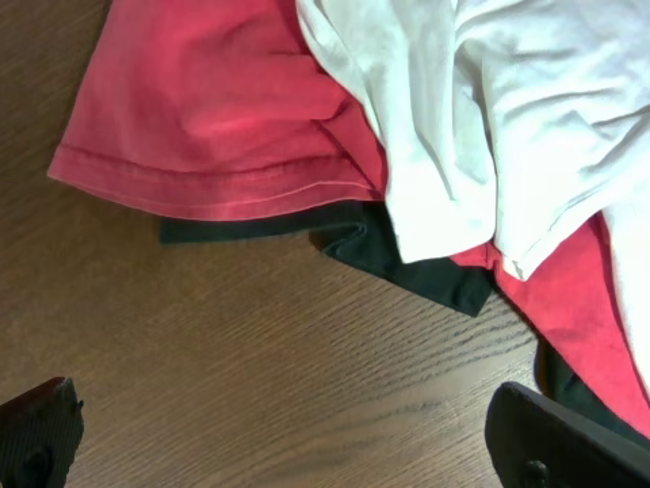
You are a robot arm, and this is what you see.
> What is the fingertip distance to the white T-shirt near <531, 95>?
16 centimetres.
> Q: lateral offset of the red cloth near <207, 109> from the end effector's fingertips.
3 centimetres left.
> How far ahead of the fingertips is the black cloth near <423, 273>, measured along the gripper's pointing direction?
11 centimetres.
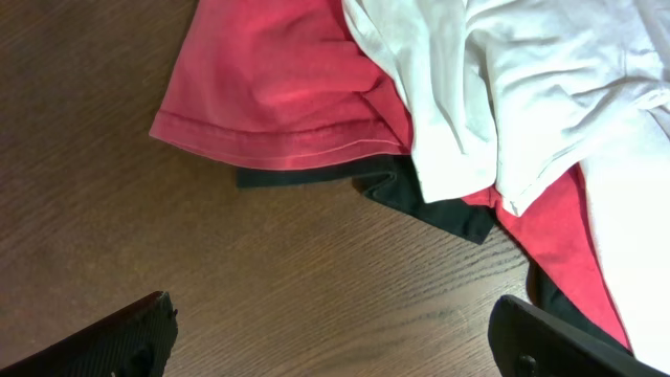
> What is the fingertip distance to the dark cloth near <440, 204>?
13 centimetres.
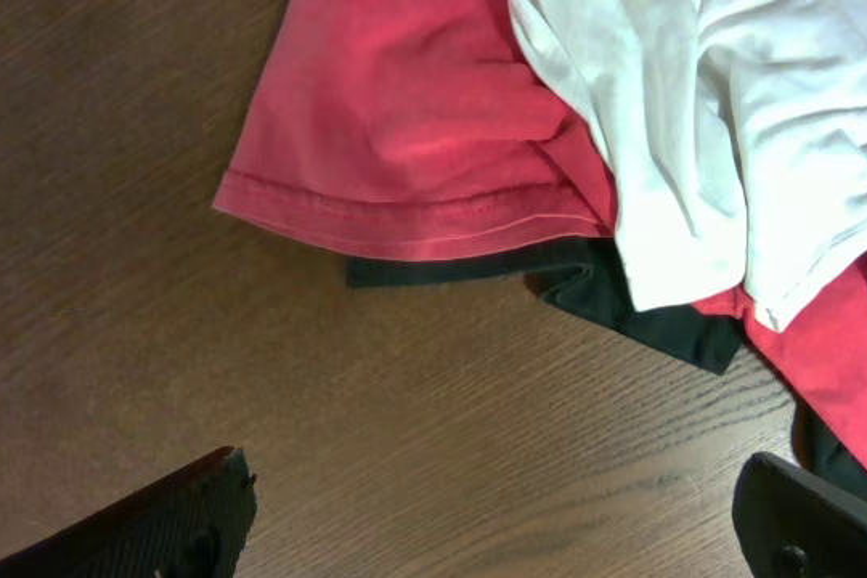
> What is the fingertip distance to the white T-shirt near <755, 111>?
15 centimetres.
